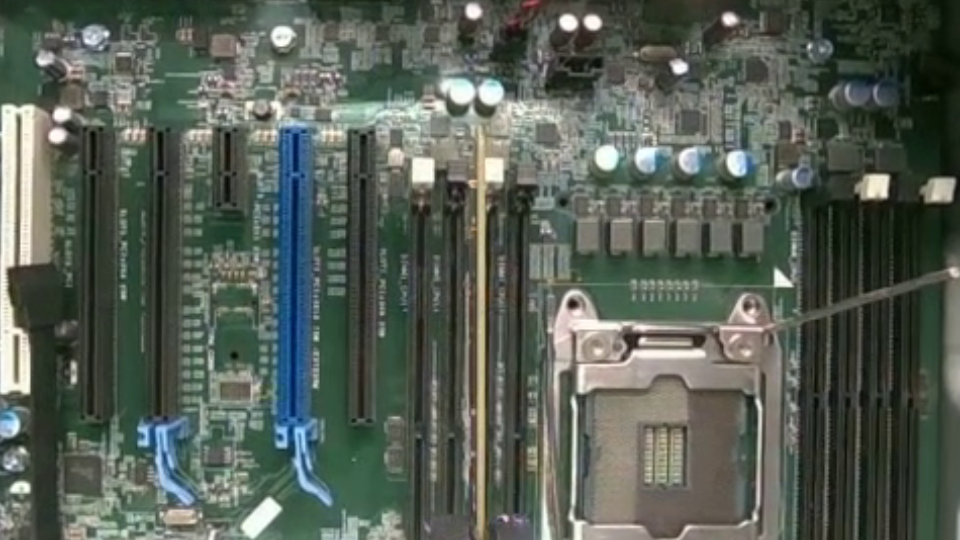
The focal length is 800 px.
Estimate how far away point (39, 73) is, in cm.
24.7
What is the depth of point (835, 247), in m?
0.251
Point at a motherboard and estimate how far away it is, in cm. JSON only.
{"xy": [409, 265], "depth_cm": 24.9}
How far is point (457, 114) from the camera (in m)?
0.250
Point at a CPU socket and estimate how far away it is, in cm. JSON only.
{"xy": [665, 413], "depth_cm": 25.0}
